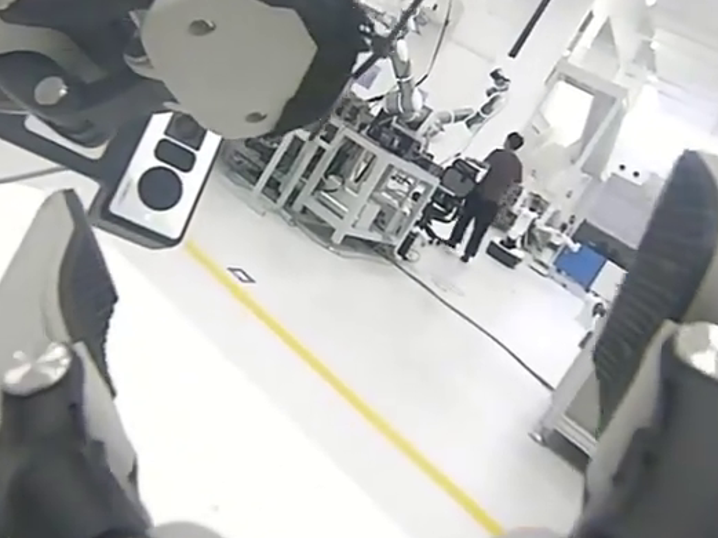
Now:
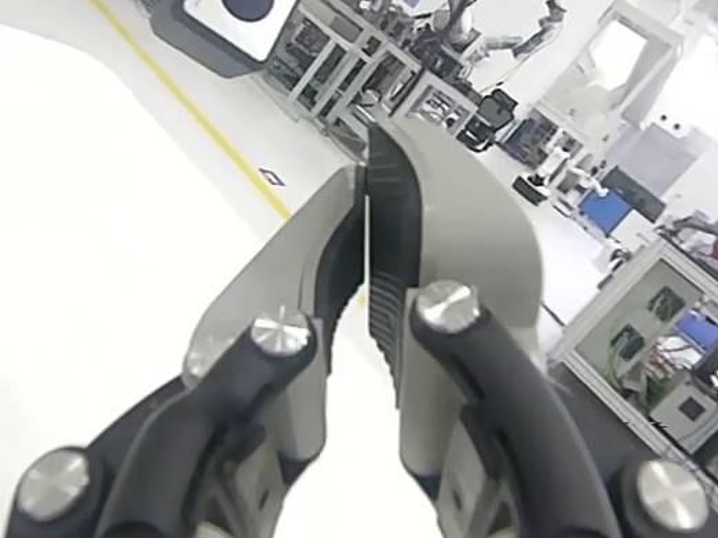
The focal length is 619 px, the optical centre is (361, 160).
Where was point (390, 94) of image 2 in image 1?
[353, 177]
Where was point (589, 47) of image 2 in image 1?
[540, 108]
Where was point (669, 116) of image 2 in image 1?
[627, 165]
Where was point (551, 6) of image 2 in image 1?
[496, 77]
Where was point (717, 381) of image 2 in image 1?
hidden
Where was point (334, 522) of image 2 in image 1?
out of view
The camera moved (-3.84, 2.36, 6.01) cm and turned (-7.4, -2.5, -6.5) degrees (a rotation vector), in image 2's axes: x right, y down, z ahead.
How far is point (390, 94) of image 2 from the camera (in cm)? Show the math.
In image 1: (353, 177)
Lens distortion: small
Without the rotation = (353, 177) rotated by (7.4, 2.5, 6.5) degrees = (383, 97)
Shift in x = 383 - 390 = -7 px, too small to triangulate
Estimated depth: about 453.3 cm
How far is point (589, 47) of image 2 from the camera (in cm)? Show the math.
In image 1: (540, 108)
Lens distortion: small
Without the rotation = (540, 108) rotated by (7.4, 2.5, 6.5) degrees = (583, 48)
Shift in x = 583 - 589 = -6 px, too small to triangulate
Estimated depth: about 680.6 cm
